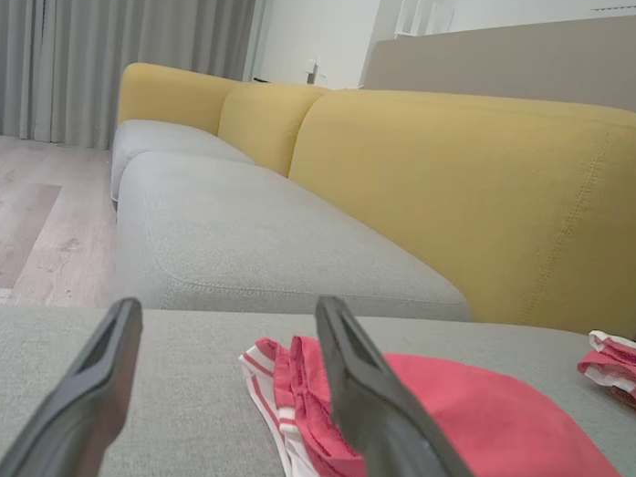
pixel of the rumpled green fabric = rumpled green fabric not visible
3D dist the spot at (519, 337) to the spot at (20, 456) = 61.3 centimeters
yellow backrest (x, y) = (490, 182)
the spot at (401, 467) z-depth = 6.7 centimeters
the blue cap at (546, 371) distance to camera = no blue cap in view
